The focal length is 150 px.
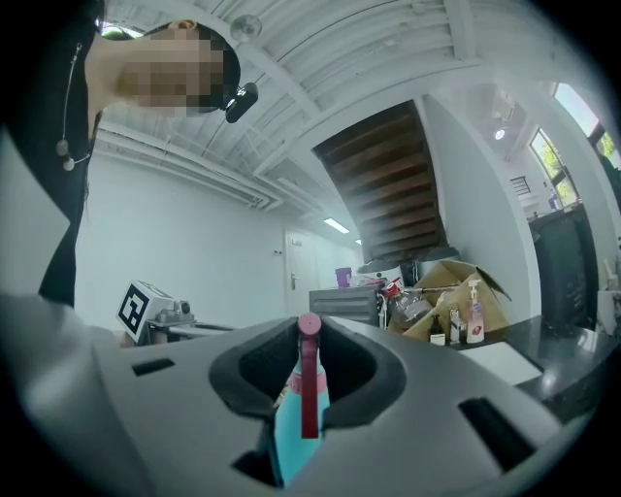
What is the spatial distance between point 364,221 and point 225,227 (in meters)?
2.08

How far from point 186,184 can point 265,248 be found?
148.8cm

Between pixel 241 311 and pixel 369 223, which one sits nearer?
pixel 241 311

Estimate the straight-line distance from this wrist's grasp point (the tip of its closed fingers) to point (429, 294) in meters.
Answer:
1.05

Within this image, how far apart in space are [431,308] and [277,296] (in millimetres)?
2125

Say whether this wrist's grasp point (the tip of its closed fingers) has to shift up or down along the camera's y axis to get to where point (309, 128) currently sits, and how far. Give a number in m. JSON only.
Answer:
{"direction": "up", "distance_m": 1.213}

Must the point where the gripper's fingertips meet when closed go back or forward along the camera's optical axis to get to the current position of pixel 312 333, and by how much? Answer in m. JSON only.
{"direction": "back", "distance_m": 0.020}

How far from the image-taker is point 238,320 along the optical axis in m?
1.73

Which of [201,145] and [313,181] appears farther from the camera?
[313,181]

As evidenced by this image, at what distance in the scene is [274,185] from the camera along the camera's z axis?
6.442 ft

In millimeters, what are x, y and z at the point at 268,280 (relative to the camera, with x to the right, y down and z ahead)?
(-678, 555, 2278)

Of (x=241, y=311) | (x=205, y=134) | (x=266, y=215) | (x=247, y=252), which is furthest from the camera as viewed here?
(x=266, y=215)

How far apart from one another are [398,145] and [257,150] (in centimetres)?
169.2

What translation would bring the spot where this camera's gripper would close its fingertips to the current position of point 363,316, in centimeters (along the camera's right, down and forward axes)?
(33.0, 38.2, 70.8)

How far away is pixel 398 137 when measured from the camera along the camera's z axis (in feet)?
4.25

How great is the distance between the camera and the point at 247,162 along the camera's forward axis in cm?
178.9

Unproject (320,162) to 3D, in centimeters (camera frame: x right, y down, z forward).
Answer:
(12.8, -103.5, 168.1)

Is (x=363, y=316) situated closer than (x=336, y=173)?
Yes

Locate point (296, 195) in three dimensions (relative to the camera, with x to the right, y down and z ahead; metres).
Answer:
(-0.224, -0.801, 2.269)

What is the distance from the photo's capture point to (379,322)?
0.76 meters

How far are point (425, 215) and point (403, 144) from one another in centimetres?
105.9

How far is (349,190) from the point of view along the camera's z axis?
6.204ft

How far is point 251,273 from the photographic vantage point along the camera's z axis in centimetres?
207.5

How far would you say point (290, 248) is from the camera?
110.64 inches

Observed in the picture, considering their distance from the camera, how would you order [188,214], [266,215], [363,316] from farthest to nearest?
[266,215] → [188,214] → [363,316]

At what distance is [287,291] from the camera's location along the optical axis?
2.52 meters

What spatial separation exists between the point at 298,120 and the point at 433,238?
2541mm
